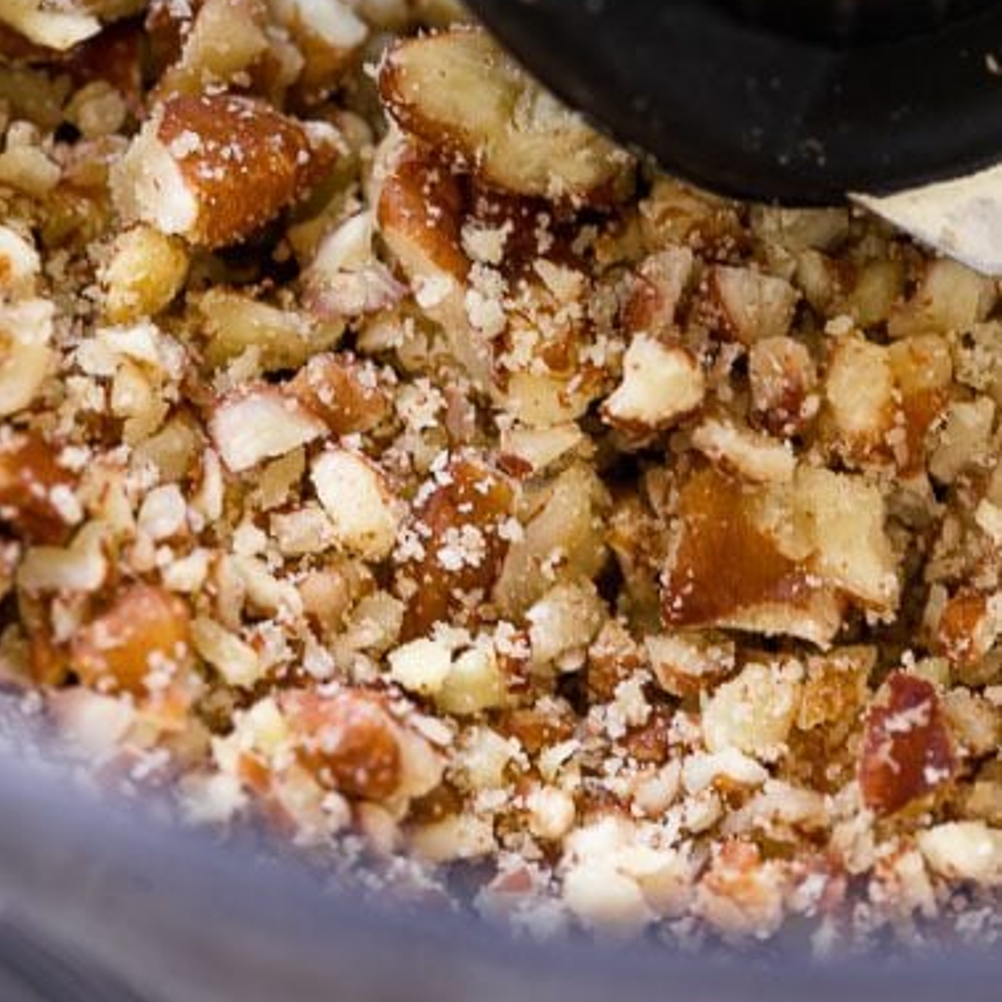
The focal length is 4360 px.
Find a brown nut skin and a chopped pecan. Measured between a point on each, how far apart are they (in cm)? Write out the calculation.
Brown nut skin: at (905, 746), depth ≈ 23.2 cm
Chopped pecan: at (497, 120), depth ≈ 24.2 cm
Gap across the image ≈ 4.0 cm
Depth gap = 24.2 − 23.2 = 1.0 cm
Straight-line distance = √(gap across the image² + depth gap²) = √(4.0² + 1.0²) = 4.1 cm
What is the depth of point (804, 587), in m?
0.236
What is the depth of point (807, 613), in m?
0.236
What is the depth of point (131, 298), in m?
0.238
